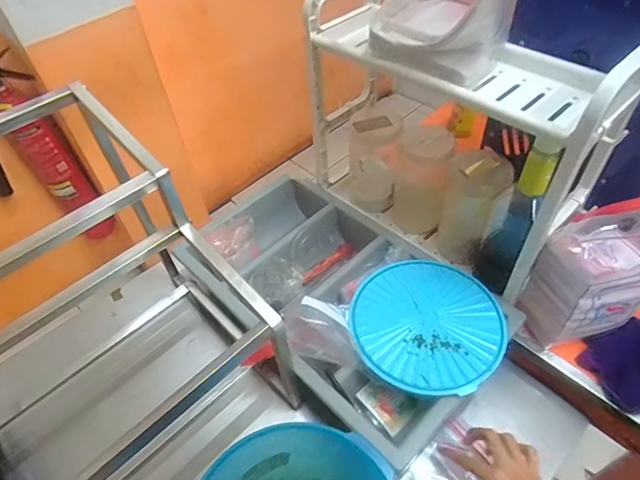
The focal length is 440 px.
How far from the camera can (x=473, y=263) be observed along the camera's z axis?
0.729 m

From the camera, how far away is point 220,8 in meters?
1.507

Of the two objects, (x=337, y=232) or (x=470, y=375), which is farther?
(x=337, y=232)

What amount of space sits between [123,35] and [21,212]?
0.635 metres

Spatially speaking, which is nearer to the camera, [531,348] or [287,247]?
[531,348]

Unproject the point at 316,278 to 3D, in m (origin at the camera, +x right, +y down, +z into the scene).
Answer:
(-0.007, 0.068, 0.788)

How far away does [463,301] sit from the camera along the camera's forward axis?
2.074 feet

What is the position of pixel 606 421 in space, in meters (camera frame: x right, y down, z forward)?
(0.385, 0.244, 0.600)

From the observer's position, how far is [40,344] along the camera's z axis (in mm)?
866

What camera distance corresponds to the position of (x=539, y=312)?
636 mm

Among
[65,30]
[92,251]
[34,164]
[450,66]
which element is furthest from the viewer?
[92,251]

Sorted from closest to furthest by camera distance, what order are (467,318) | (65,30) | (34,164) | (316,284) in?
(467,318)
(316,284)
(65,30)
(34,164)

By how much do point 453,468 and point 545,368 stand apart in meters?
0.191

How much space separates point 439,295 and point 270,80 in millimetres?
1354

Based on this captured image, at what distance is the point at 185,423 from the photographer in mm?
622

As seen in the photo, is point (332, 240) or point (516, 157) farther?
point (332, 240)

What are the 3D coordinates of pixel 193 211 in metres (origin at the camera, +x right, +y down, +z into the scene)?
(-0.489, -0.108, 1.715)

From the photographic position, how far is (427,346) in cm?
59.0

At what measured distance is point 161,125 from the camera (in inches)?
57.09

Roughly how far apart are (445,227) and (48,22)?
3.607 feet

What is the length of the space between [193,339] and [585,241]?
0.632 m

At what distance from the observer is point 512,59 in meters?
0.570

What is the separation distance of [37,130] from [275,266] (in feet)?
3.228
